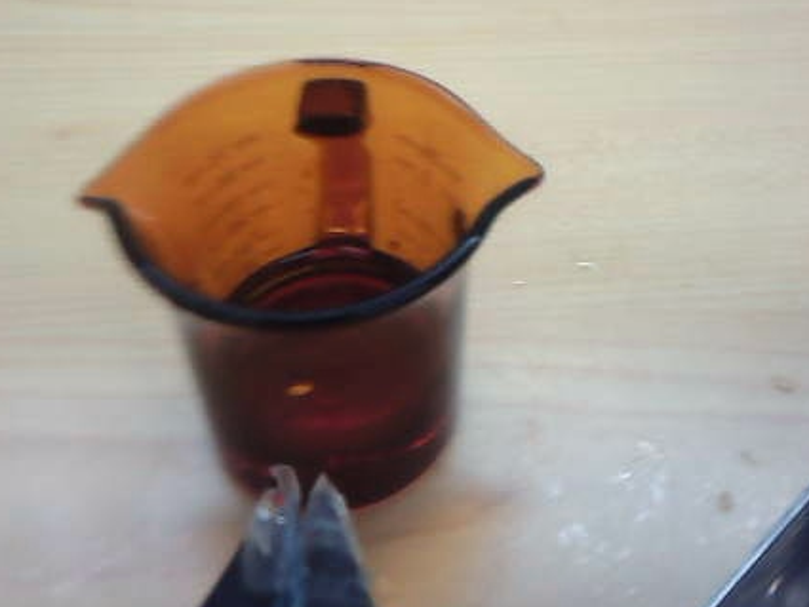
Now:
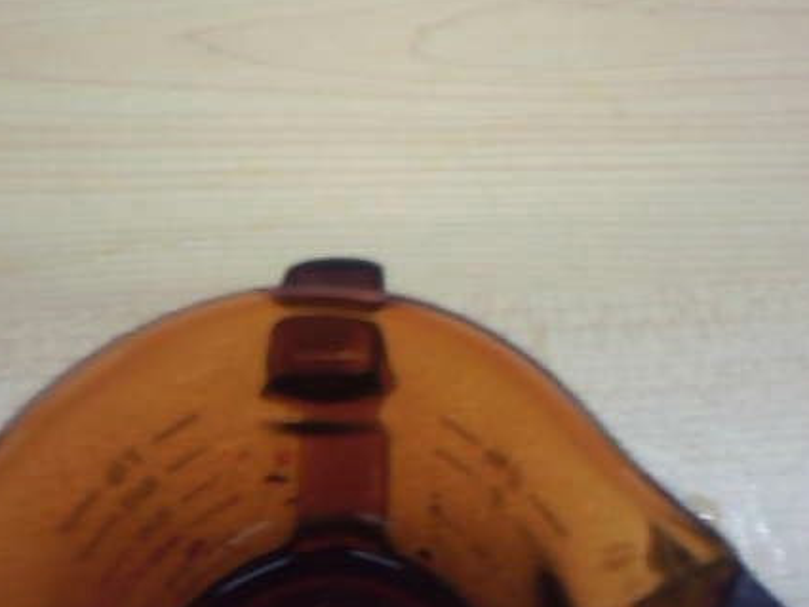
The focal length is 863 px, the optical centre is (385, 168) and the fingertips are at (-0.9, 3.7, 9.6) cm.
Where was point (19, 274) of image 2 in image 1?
[115, 130]
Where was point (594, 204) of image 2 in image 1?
[535, 81]
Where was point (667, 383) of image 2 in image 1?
[571, 187]
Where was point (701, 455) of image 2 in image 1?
[588, 227]
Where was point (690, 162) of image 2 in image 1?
[609, 53]
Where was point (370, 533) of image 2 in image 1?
[361, 241]
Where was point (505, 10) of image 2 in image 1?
out of view
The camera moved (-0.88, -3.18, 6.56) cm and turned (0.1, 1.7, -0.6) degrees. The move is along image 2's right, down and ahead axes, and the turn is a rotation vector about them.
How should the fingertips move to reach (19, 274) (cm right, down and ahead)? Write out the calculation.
Same point in image 1: (115, 130)
Lens distortion: small
Without the rotation = (115, 130) rotated by (-0.1, -1.7, 0.6) degrees = (87, 128)
Shift in y = 128 - 274 = -146 px
Pixels from centre = 128 - 168 = -40 px
Depth = (focal length * move down - pixels from centre * move ahead) / shift = (863 * (-3.18) - (-40) * 6.56) / (-146) = (-2744.34 - (-262.4)) / (-146) = -2481.94 / (-146) = 17.0 cm
Right of the camera = (x - centre x) * depth / focal length = (19 - 385) * 17.0 / 863 = -7.2 cm
Down from the camera = (y - centre y) * depth / focal length = (274 - 168) * 17.0 / 863 = 2.1 cm
From the fingertips = (right, down, depth) - fingertips = (-7.2, 2.1, 17.0) - (-0.9, 3.7, 9.6) = (-6.3, -1.6, 7.4) cm
Would the fingertips close on that exact spot? no
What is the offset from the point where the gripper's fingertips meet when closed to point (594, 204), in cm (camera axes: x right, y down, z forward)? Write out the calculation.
Same point in image 1: (535, 81)
Lens distortion: small
Without the rotation = (535, 81) rotated by (-0.1, -1.7, 0.6) degrees = (510, 84)
Shift in y = 84 - 204 = -120 px
Pixels from centre = 84 - 168 = -84 px
Depth = (focal length * move down - pixels from centre * move ahead) / shift = (863 * (-3.18) - (-84) * 6.56) / (-120) = (-2744.34 - (-551.04)) / (-120) = -2193.3 / (-120) = 18.3 cm
Right of the camera = (x - centre x) * depth / focal length = (594 - 385) * 18.3 / 863 = 4.4 cm
Down from the camera = (y - centre y) * depth / focal length = (204 - 168) * 18.3 / 863 = 0.8 cm
From the fingertips = (right, down, depth) - fingertips = (4.4, 0.8, 18.3) - (-0.9, 3.7, 9.6) = (5.3, -2.9, 8.7) cm
Would the fingertips close on that exact spot? no
